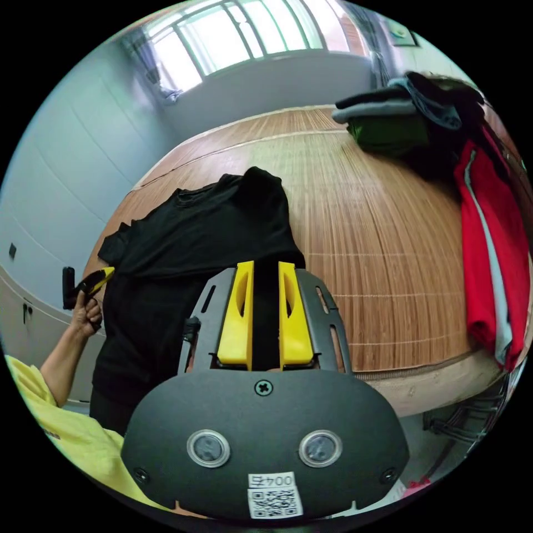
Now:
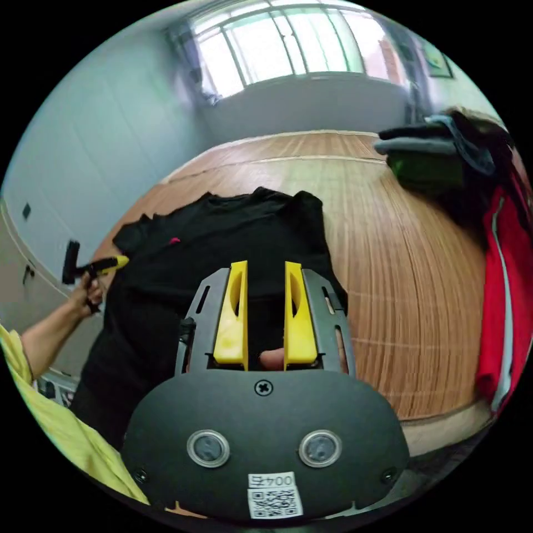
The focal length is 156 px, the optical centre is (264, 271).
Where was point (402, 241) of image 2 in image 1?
[363, 201]
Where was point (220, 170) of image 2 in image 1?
[188, 165]
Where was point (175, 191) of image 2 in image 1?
[148, 195]
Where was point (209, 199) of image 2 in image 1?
[179, 195]
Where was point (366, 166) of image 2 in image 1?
[327, 137]
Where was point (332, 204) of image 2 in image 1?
[293, 178]
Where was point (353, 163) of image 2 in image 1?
[314, 136]
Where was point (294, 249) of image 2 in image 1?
[260, 226]
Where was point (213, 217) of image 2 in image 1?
[185, 211]
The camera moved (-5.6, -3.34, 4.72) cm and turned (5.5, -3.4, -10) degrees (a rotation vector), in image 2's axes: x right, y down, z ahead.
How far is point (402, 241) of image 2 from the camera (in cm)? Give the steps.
Same point in image 1: (363, 201)
Lens distortion: too large to triangulate
Estimated depth ≈ 38.3 cm
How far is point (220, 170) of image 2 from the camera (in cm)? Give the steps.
Same point in image 1: (188, 165)
Lens distortion: too large to triangulate
Estimated depth ≈ 111.5 cm
